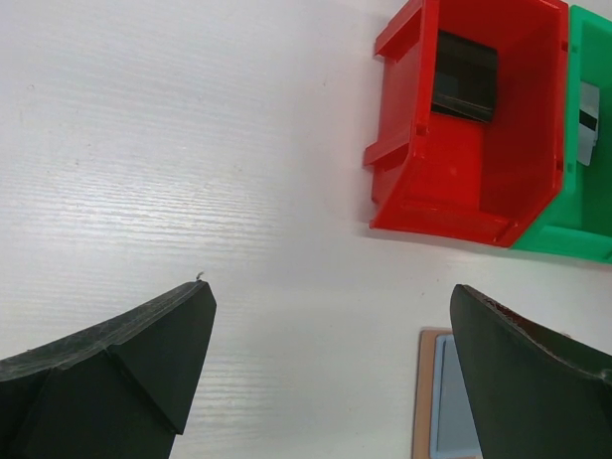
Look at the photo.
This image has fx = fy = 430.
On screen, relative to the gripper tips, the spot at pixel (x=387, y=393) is lower.
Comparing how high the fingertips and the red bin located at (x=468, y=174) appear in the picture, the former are lower.
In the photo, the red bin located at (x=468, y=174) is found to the right of the gripper.
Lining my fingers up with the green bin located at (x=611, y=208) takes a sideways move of 243 millimetres right.
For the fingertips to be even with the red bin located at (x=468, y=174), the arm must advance 193 millimetres.
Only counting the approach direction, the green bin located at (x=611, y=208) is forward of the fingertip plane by 188 millimetres.
